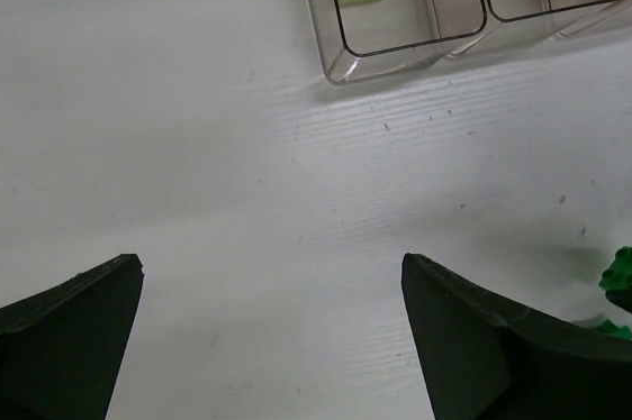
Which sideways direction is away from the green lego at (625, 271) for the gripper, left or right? left
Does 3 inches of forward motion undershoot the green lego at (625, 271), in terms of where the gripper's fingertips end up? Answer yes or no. no
